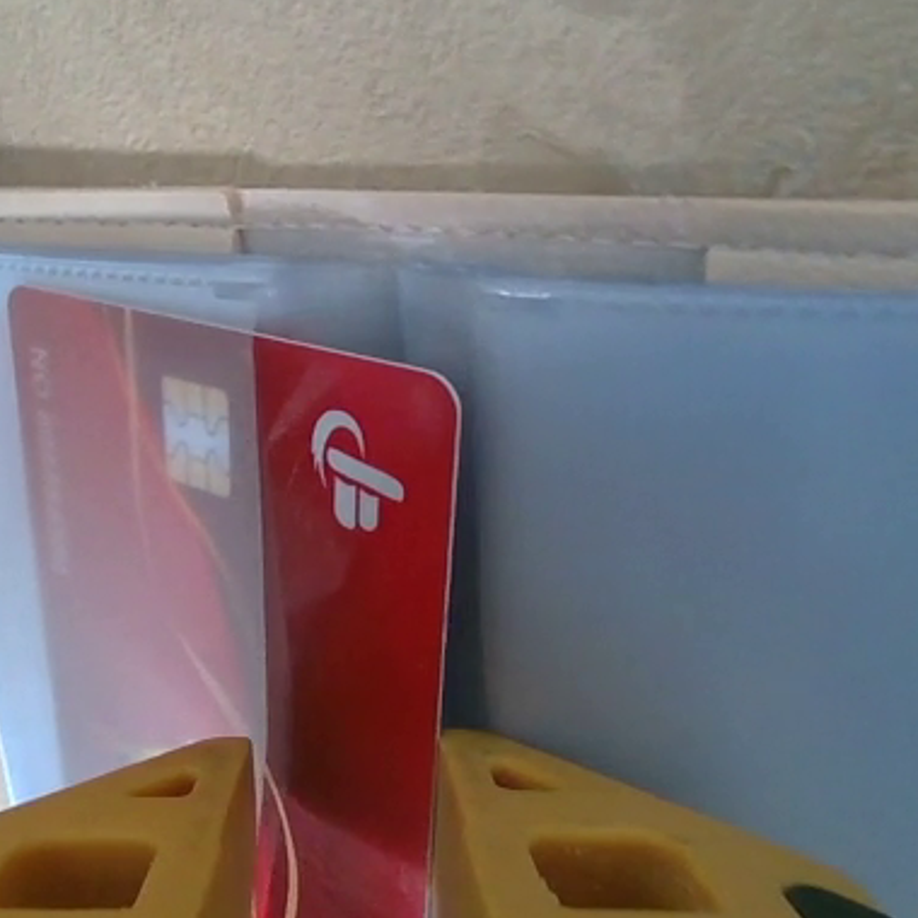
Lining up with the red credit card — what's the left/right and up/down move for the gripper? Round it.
Left by 0 in / up by 1 in.

